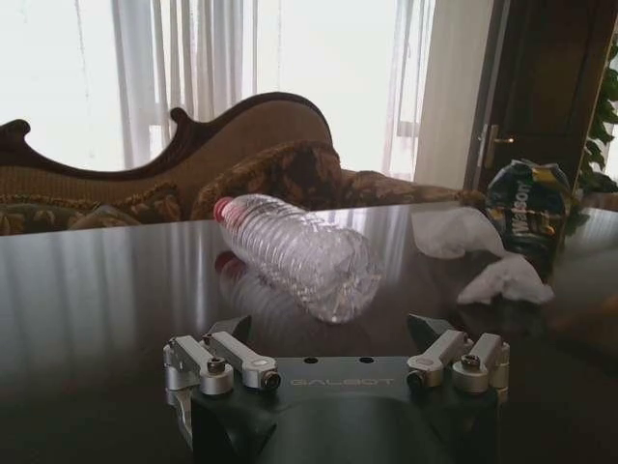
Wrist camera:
Q: At what distance from the camera does pixel (314, 182) appear, in metres? Roughly is fine.
A: 1.6 m
Q: Tell me how far it is between pixel (391, 193) and pixel (599, 129). Measure in metres. Roughly is fine.
A: 1.8 m
Q: What's the depth of pixel (391, 193) in this frame, in metres? Roughly is fine.
A: 1.5 m
Q: Camera-to-pixel (427, 145) range, in metres? Roughly is fine.
A: 2.4 m
